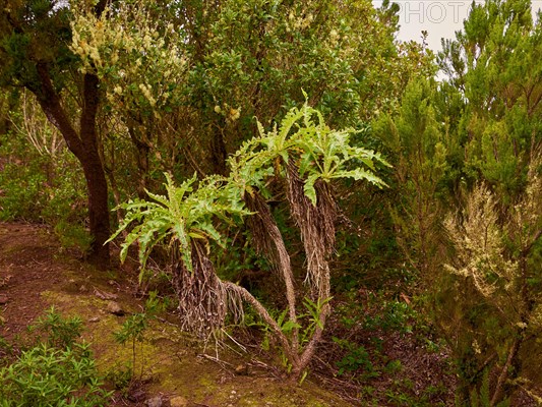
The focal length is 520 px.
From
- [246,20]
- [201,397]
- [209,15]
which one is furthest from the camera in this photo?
[209,15]

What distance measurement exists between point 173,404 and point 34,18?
4612mm

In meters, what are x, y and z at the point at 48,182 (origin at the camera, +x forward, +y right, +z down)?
(9.60, -4.04, -0.38)

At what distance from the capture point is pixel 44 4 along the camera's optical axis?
5.94 m

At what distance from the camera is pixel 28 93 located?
10.1 meters

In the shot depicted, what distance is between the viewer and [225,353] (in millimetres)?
5120

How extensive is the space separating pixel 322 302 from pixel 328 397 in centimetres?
104

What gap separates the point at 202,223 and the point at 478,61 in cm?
329

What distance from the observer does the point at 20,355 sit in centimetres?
482

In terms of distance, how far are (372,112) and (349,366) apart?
10.4 ft

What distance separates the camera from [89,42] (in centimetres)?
558

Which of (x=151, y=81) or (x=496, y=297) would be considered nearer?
(x=496, y=297)

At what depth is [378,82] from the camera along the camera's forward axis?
22.5 feet

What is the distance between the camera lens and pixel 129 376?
4569 mm

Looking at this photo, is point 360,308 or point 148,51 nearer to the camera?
point 148,51

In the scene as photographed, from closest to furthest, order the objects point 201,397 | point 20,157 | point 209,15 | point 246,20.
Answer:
point 201,397, point 246,20, point 209,15, point 20,157

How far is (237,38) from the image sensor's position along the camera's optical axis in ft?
18.4

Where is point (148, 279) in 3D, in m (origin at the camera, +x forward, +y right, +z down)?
(6.58, -1.52, 0.95)

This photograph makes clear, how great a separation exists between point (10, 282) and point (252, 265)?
9.83 feet

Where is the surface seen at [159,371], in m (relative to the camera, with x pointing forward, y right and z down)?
(4.77, -1.01, 1.52)

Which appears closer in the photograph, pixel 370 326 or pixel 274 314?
pixel 274 314

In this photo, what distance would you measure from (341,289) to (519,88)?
3007 mm

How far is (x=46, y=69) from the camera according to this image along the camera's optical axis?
623 centimetres
